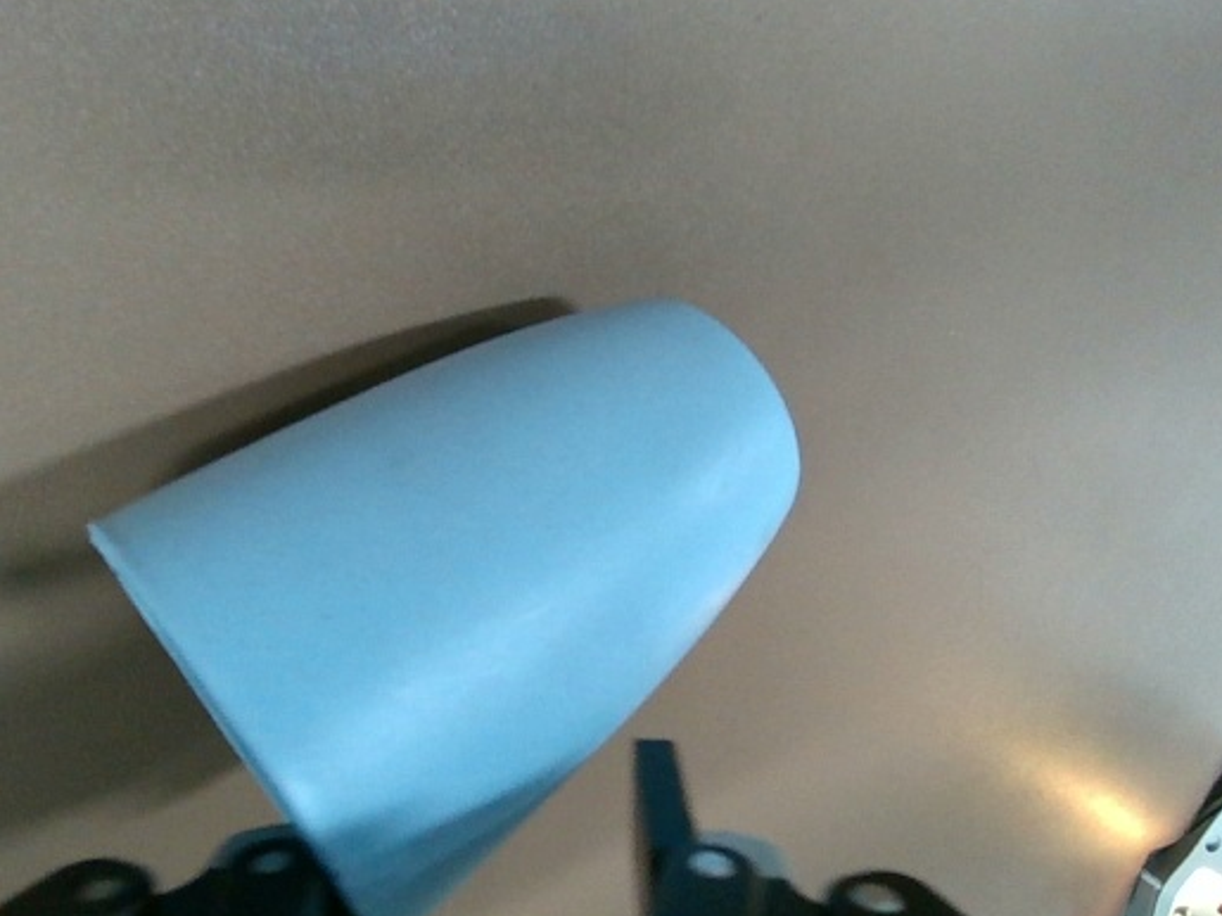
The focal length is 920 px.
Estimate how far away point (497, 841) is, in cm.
12.9
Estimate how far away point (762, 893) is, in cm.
11.2
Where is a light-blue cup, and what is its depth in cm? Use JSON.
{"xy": [421, 596], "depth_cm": 11.6}
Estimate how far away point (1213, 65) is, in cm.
27.5
